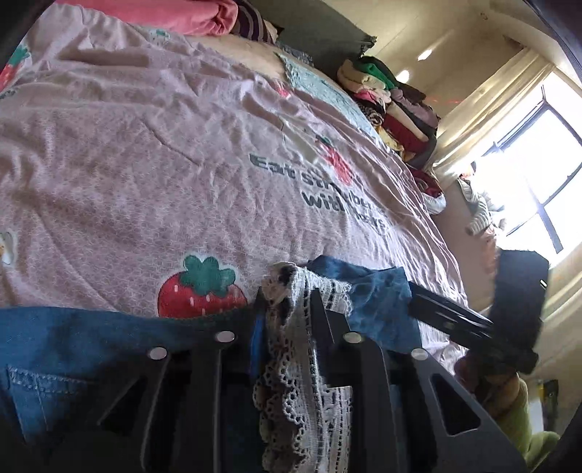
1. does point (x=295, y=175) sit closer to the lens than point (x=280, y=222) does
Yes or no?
No
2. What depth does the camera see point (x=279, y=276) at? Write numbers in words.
Five inches
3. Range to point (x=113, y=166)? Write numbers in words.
Five inches
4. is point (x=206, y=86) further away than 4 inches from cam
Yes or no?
Yes
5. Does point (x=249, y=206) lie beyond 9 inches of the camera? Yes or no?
No
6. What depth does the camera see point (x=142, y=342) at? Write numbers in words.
Three inches
